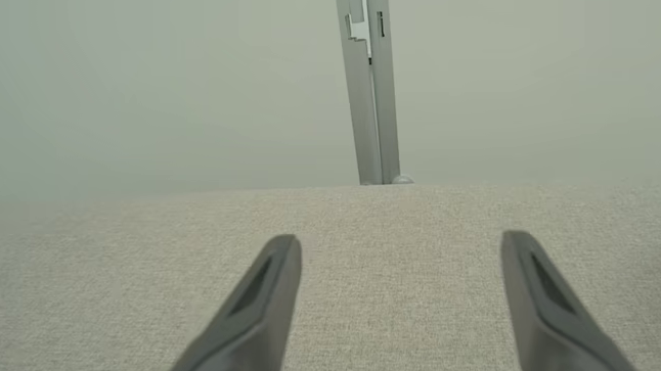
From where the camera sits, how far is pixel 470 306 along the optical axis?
309 mm

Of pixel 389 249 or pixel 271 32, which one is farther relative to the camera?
pixel 271 32

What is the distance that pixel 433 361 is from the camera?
274mm

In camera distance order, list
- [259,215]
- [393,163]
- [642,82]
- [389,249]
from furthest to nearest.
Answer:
[393,163]
[642,82]
[259,215]
[389,249]

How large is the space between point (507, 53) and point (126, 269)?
1.903ft

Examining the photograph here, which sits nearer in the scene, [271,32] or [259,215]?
[259,215]

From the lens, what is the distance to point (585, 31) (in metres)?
0.684

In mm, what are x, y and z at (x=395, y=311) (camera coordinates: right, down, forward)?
(41, 80, 315)

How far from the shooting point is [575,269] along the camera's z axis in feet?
1.078

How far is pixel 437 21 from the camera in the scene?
728 mm

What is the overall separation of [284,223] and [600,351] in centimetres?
39.0

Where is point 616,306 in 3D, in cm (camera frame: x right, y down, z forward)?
(17.5, 7.4, 29.1)

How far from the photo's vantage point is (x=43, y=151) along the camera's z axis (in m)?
0.950

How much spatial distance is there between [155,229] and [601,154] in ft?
2.115

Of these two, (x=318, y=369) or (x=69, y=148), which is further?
(x=69, y=148)

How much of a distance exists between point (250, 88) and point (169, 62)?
13.3cm

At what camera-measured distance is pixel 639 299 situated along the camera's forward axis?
0.294 m

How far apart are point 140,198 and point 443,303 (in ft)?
1.234

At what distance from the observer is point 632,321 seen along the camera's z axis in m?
0.278

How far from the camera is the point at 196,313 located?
0.343m

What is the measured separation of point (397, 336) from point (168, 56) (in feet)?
2.205

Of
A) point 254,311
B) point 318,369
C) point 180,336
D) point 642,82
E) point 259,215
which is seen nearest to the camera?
point 254,311

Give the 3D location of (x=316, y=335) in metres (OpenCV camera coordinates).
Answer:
(-0.008, 0.091, 0.304)
